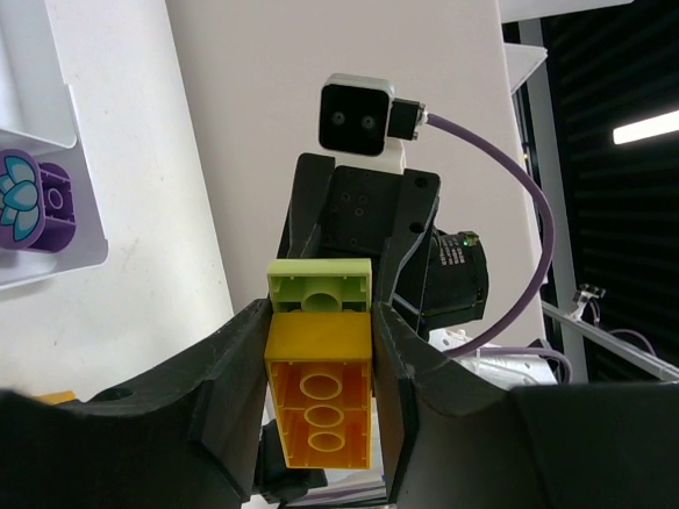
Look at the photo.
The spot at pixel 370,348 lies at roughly 13.6 cm from the camera.
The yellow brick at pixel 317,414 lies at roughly 15.4 cm from the camera.
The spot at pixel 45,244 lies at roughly 29.6 cm from the camera.
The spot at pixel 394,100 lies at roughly 27.2 cm from the camera.
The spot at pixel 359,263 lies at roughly 14.4 cm from the camera.
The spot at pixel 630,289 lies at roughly 335.6 cm from the camera.
